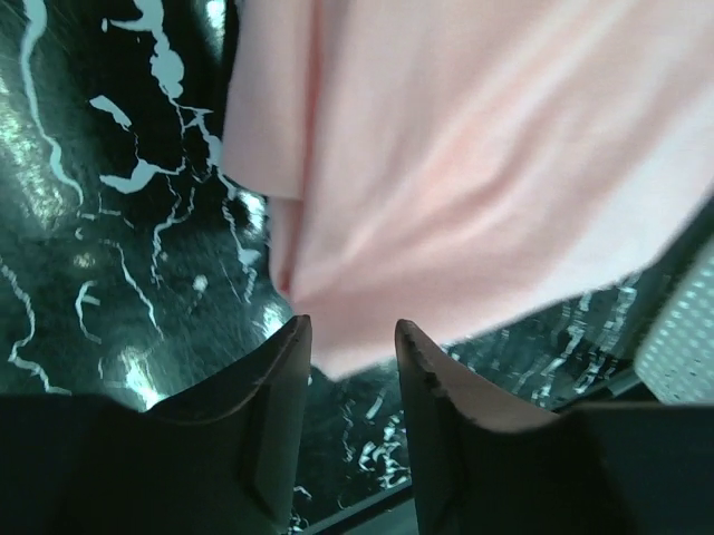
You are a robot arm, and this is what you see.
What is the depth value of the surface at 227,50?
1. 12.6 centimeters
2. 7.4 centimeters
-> 1
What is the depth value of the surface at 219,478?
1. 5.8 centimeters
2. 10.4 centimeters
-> 1
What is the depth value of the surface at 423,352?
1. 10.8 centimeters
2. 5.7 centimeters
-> 1
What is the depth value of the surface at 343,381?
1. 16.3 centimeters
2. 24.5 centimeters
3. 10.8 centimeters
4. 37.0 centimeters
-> 2
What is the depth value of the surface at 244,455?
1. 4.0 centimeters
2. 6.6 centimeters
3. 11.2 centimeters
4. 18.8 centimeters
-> 2
